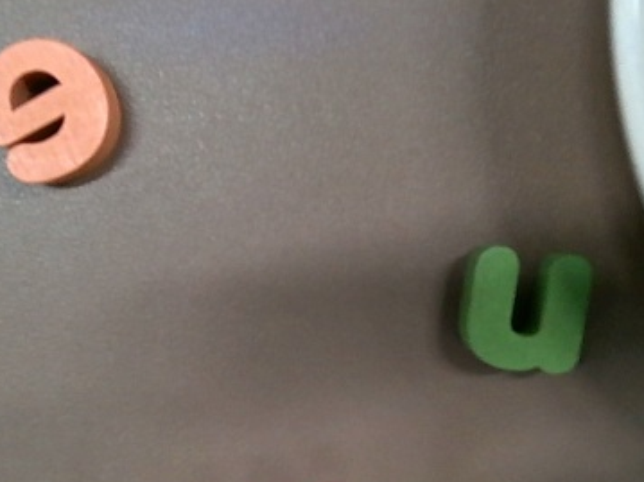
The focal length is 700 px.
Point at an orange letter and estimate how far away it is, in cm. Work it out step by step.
Position in the image: (45, 101)
Opposite edges: (6, 48), (91, 170)
Size in pixels = √((91 - 6)² + (170 - 48)²) = 149 px
Physical size ≈ 2.7 cm
Distance = focal length × physical size / size in pixels = 700 × 2.7 / 149 = 12.7 cm
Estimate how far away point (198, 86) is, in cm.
13.7
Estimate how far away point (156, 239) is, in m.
0.142
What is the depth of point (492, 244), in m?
0.140
